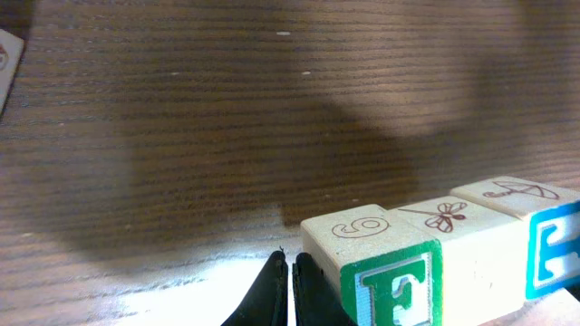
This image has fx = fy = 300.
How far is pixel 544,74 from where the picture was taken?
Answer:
~15.4 cm
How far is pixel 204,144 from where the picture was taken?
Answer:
~11.1 cm
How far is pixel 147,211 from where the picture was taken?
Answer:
~10.8 cm
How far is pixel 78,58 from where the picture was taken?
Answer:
~9.8 cm
